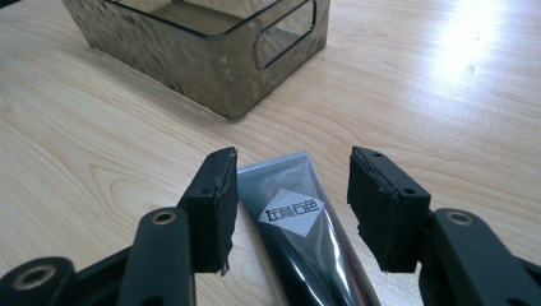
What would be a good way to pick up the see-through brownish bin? By the handle opening in its side.
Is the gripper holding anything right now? No, its fingers are open and don't appear to be gripping anything.
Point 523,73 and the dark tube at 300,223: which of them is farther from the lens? point 523,73
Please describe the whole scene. A shiny dark package with a silvery end and a pale diamond-shaped label lies on a light wood-grain table, between two black gripper fingers. Behind it is a translucent brownish bin with a textured surface and a handle opening. Bright light reflects off the table at the upper right.
